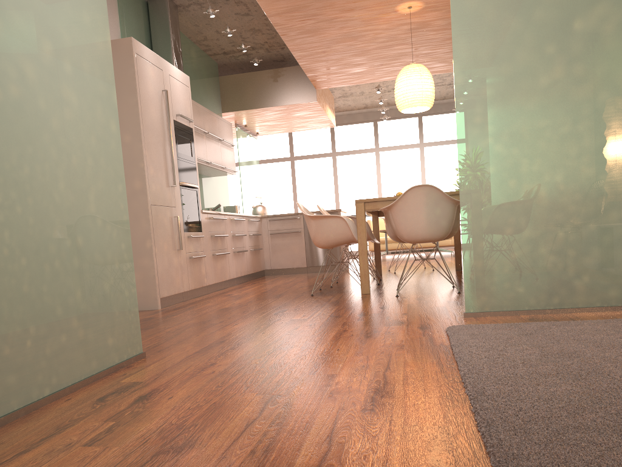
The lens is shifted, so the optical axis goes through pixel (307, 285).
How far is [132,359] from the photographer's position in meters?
2.50

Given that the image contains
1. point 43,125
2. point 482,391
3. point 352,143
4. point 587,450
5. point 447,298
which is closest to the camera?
point 587,450

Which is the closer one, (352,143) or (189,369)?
(189,369)

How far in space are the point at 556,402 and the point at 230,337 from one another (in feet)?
6.22

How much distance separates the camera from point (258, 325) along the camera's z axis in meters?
3.37

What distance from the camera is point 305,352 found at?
2.45 meters

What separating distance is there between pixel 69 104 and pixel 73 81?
11cm

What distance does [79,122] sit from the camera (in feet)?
7.24

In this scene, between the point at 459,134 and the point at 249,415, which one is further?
the point at 459,134

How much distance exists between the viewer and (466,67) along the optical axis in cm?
294

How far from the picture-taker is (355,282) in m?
5.84

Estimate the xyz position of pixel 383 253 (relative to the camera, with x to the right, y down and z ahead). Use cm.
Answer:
(143, -59, 1000)

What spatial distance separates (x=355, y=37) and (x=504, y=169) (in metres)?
4.00

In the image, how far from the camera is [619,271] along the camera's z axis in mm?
2901

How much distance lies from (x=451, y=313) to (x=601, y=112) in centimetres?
135

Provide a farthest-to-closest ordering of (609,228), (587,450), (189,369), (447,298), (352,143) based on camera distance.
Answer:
(352,143)
(447,298)
(609,228)
(189,369)
(587,450)

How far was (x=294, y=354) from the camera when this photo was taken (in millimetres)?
2438

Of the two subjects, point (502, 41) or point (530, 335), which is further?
point (502, 41)

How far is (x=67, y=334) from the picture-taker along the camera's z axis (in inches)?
81.0

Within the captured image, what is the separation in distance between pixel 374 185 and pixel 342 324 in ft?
32.6

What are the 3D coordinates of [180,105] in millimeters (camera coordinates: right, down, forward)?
(-1257, -1783, 5312)

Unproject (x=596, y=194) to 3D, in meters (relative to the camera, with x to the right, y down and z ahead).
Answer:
(1.56, -0.49, 2.88)

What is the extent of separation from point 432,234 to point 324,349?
209 cm
